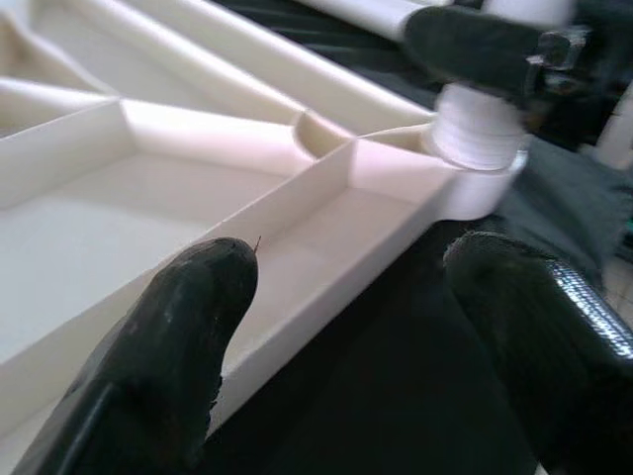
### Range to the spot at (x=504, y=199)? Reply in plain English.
The distance between the lens and the spot at (x=504, y=199) is 0.279 metres.

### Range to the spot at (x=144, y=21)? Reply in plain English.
The distance between the lens and the spot at (x=144, y=21) is 0.313 metres.

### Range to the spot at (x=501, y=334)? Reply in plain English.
The distance between the lens and the spot at (x=501, y=334) is 0.080 metres.

